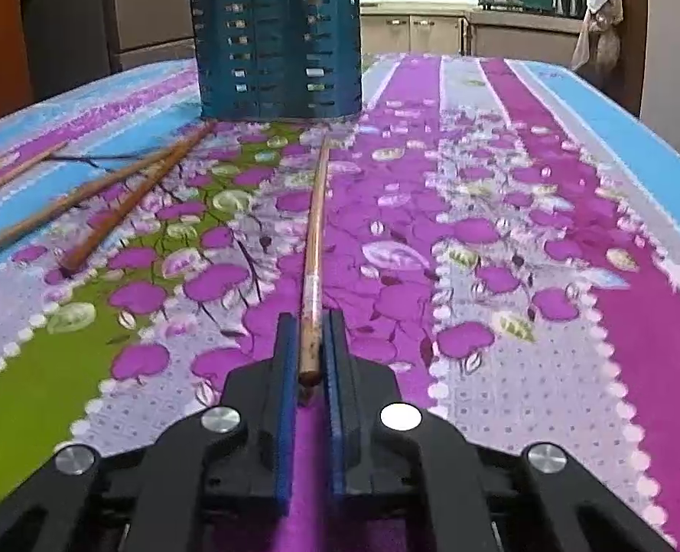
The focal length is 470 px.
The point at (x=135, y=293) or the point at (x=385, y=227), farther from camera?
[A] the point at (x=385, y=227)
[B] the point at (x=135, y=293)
A
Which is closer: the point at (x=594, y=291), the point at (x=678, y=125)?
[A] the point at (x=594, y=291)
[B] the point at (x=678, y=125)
A
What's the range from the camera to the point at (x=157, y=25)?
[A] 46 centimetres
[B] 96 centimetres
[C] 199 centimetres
B
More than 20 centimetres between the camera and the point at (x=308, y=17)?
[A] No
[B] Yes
B
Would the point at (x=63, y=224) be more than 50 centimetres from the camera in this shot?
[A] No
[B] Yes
A
